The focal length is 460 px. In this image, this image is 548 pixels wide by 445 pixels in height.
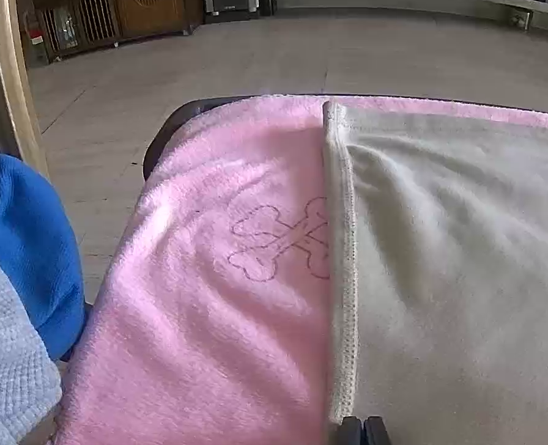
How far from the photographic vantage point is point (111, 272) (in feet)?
0.73

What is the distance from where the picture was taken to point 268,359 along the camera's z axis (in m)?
0.17

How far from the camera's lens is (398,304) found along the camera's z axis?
0.18 m

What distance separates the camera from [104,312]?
0.664 feet

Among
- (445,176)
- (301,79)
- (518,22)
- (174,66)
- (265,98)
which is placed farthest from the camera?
(518,22)

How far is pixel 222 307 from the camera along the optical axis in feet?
0.65

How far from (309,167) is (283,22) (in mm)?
1874

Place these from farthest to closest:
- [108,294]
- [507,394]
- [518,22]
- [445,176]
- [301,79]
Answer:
[518,22] > [301,79] > [445,176] > [108,294] > [507,394]

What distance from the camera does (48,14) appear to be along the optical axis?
189.8 cm

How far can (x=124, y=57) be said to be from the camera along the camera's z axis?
1.83 meters

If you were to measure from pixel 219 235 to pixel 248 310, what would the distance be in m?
0.06

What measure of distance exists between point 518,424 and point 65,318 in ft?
0.65

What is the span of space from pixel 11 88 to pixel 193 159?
0.13 meters

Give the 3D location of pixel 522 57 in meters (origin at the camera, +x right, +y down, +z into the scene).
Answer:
(0.941, -0.722, 1.551)

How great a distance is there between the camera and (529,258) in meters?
0.19

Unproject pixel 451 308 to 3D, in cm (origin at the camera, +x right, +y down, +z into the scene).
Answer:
(7.4, 3.5, 17.7)

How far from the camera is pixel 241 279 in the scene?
0.21 metres

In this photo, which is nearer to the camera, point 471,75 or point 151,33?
point 471,75

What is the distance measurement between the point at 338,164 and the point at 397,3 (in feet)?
6.75

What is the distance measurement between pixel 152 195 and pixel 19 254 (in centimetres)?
9.0

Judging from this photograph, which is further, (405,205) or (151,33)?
(151,33)

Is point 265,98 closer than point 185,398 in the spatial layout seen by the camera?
No

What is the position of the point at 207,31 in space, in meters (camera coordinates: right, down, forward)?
(-0.330, -0.886, 1.946)
